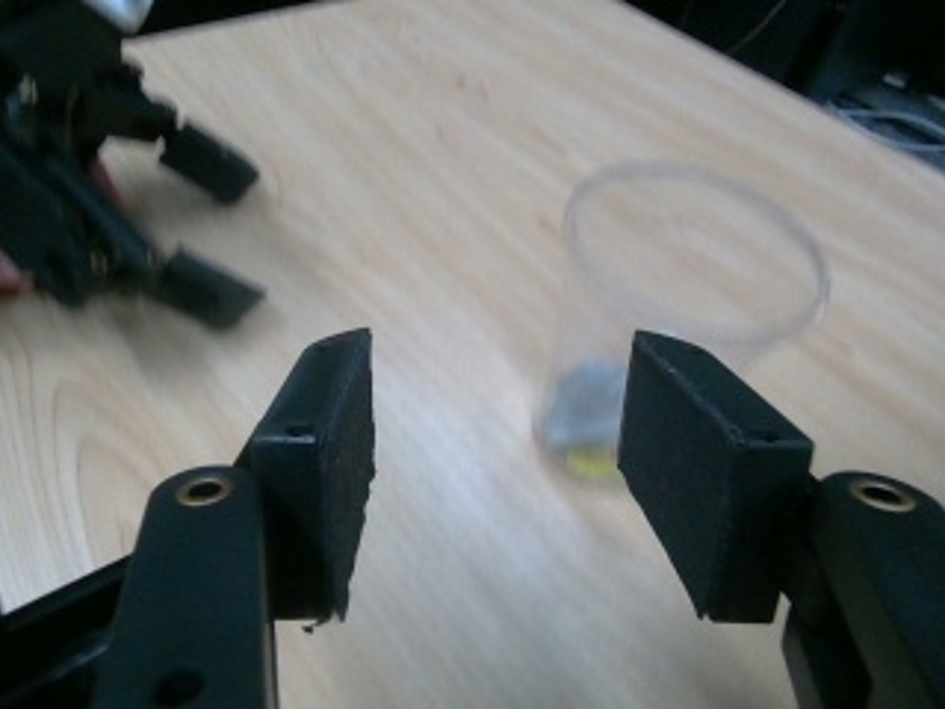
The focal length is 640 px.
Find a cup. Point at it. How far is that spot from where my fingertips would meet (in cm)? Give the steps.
Where the fingertips would meet: at (486, 391), depth ≈ 11.2 cm
Cup: at (695, 258), depth ≈ 19.3 cm
Forward = object depth - fingertip depth = 19.3 - 11.2 = 8.1 cm
Right of the fingertips ≈ 6.9 cm
Down from the fingertips ≈ -3.5 cm
Total distance = √(forward² + right² + down²) = √(8.1² + 6.9² + (-3.5)²) = 11.2 cm
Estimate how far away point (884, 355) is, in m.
0.283
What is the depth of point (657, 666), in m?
0.189
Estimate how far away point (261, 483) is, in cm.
7.1
